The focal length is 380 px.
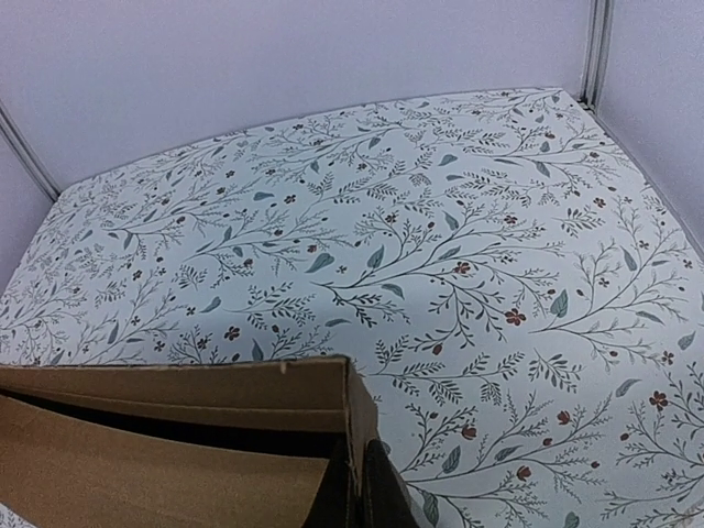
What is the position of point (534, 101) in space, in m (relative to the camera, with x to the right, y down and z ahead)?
(0.310, -0.275, 0.554)

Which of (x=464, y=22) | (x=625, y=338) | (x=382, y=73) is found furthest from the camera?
(x=382, y=73)

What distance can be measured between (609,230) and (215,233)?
490mm

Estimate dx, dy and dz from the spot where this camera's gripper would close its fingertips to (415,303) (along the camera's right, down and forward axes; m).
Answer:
(0.057, -0.013, 0.260)

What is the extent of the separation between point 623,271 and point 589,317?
0.253 ft

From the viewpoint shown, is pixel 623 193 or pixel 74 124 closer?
pixel 623 193

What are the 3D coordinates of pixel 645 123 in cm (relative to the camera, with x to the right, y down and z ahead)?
(45.9, -21.7, 43.9)

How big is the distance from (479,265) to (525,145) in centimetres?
23.3

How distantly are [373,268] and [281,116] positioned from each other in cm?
39.8

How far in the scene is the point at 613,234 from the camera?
0.357 meters

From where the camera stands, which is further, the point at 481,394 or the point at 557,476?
the point at 481,394

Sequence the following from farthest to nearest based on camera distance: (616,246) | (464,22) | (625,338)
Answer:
1. (464,22)
2. (616,246)
3. (625,338)

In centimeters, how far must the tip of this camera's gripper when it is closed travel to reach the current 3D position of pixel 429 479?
20.1

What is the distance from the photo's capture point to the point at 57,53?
47.3cm

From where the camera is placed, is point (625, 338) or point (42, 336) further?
point (42, 336)

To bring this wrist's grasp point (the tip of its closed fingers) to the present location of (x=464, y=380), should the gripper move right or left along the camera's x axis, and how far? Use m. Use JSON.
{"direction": "right", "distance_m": 0.092}

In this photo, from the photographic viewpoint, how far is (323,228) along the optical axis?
441 millimetres

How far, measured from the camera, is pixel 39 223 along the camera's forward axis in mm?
666

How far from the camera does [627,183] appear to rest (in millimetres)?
401

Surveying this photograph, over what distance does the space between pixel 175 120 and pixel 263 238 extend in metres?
0.374

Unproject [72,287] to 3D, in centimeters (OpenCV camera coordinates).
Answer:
(-43.6, 4.0, 46.7)

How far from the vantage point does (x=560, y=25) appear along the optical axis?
1.604 ft

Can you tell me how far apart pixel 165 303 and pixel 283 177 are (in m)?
0.239

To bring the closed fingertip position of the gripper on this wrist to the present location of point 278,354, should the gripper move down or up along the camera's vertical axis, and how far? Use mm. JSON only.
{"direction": "down", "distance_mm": 35}

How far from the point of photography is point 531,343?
30.3 cm

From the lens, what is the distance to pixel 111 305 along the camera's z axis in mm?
427

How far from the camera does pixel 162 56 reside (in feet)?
1.716
